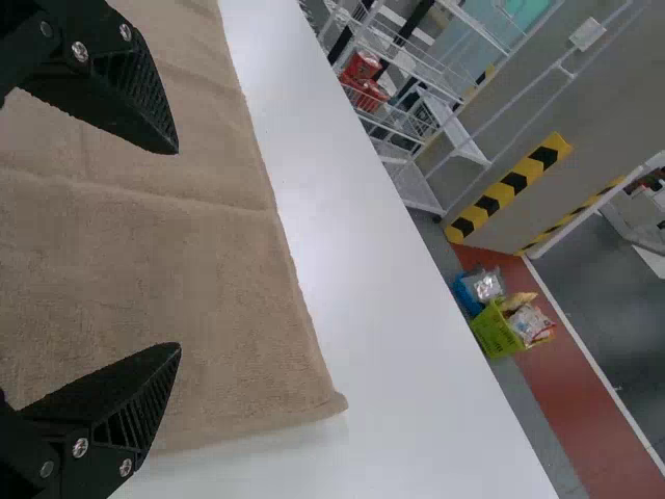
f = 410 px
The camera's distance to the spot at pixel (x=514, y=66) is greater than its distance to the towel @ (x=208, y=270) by 189 centimetres.
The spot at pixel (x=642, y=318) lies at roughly 377 centimetres from the camera.
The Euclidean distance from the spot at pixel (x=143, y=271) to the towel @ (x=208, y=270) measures 4 centimetres.
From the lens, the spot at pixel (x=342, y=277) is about 39 centimetres away.
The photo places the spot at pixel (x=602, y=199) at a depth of 259 centimetres.
